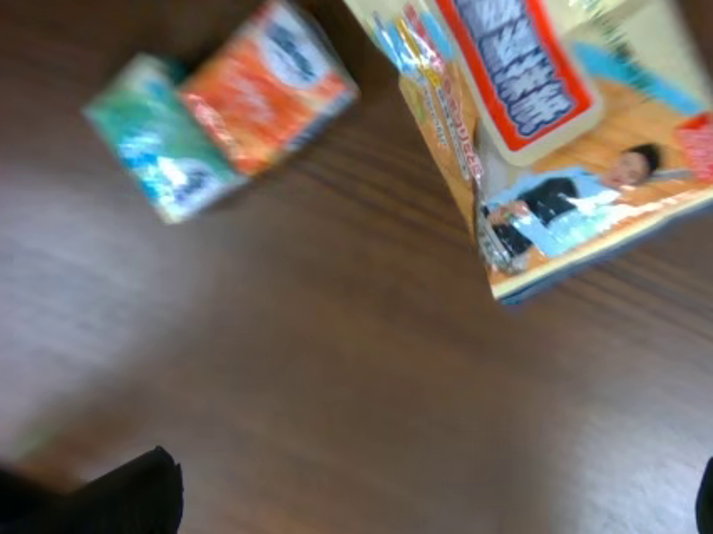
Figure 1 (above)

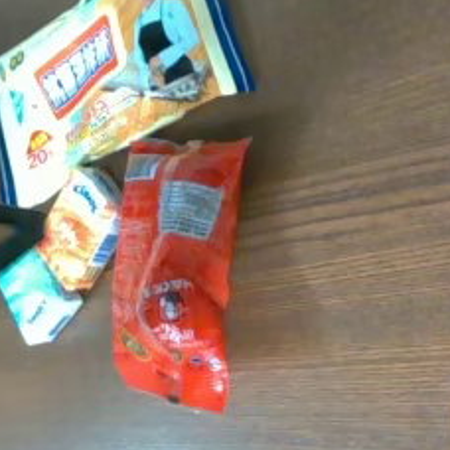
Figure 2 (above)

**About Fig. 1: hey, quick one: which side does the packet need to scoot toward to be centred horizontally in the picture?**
left

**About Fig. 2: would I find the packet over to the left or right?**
left

